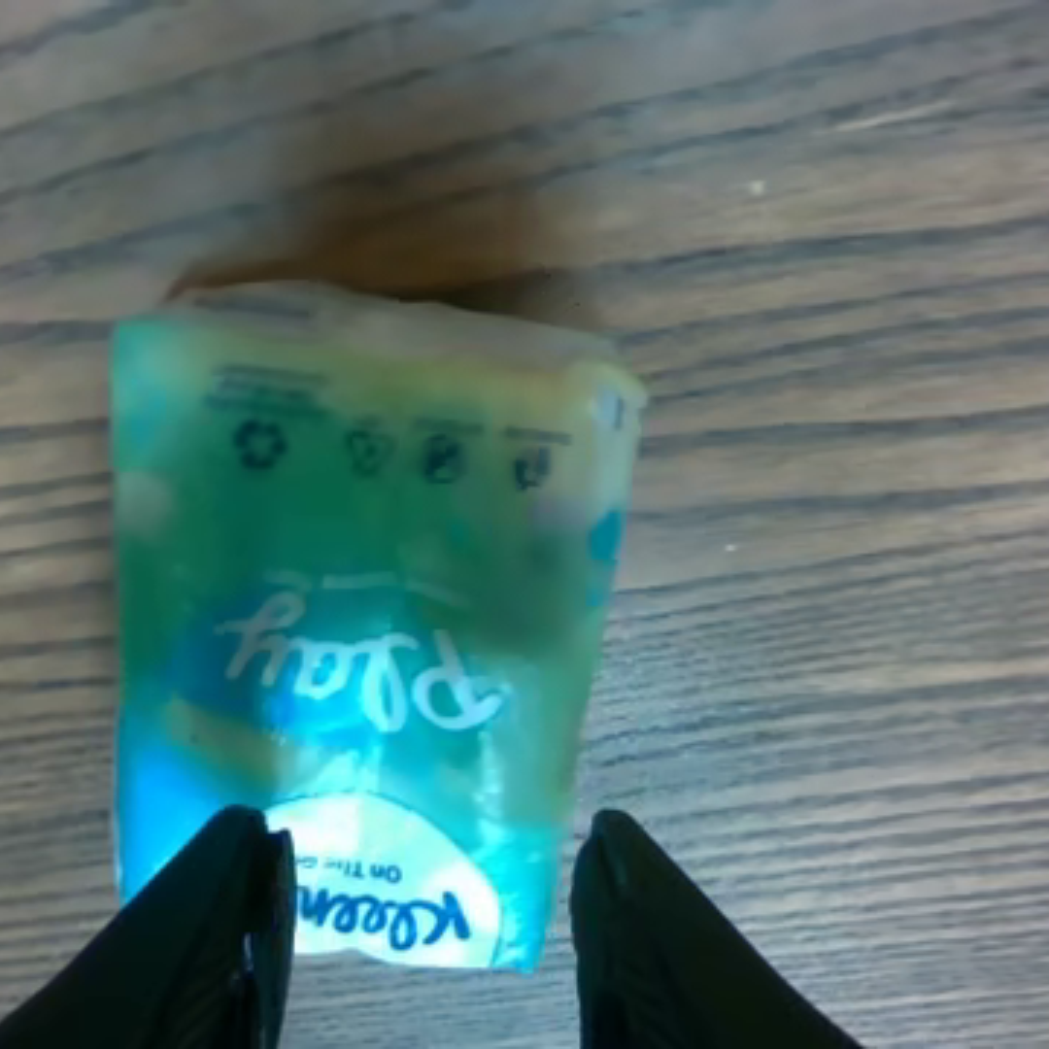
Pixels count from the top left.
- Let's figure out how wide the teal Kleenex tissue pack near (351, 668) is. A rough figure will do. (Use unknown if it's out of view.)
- roughly 5 cm
